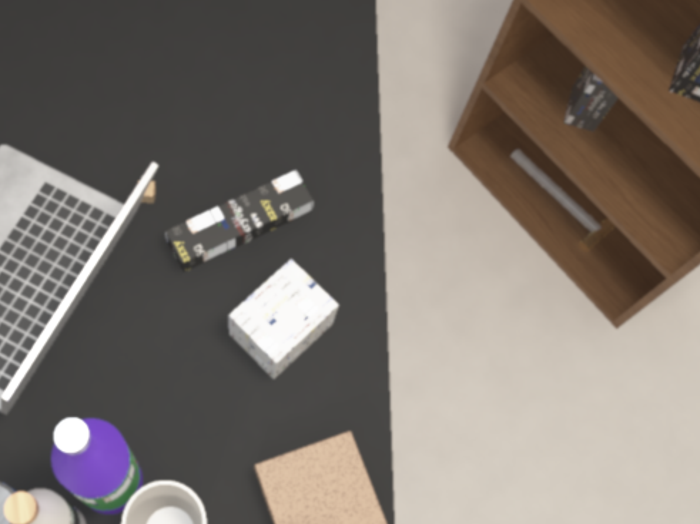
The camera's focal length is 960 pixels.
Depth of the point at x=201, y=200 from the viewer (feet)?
It's 4.2ft away.
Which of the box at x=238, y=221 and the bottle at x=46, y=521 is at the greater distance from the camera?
I'd go with the box.
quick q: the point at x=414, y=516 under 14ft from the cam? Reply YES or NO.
YES
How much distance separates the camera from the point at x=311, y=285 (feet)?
Maybe 3.8ft.
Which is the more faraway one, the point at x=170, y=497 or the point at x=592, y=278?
That's the point at x=592, y=278.
